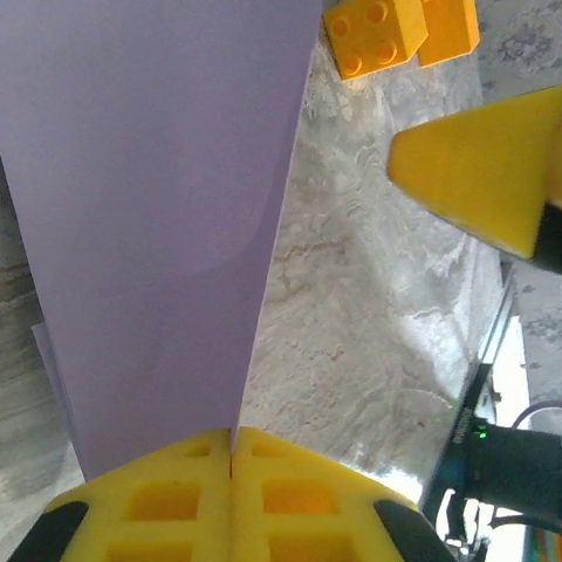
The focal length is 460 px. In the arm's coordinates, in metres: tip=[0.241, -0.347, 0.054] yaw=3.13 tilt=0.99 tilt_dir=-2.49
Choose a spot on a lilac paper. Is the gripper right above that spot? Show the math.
Lilac paper: at (146, 116)
Going straight down, the gripper lands at: (139, 433)
Gap right in the image ≈ 0.004 m
Gap up in the image ≈ 0.083 m
Image right, in the arm's axes = (cos(yaw), sin(yaw)) = (cos(3.13), sin(3.13)) = (-1.000, 0.012)
Image up, in the arm's axes = (-sin(yaw), cos(yaw)) = (-0.012, -1.000)
Move = gap right × image right + gap up × image up = 0.004 × (-1.000, 0.012) + 0.083 × (-0.012, -1.000) = (-0.005, -0.083) m
Target = tip + move = (0.241, -0.347) + (-0.005, -0.083) = (0.236, -0.430) m
Length of the move = √((-0.005)² + (-0.083)²) = 0.083 m
Lined up (within 0.02 m)? 0.083 ≥ 0.02, so no
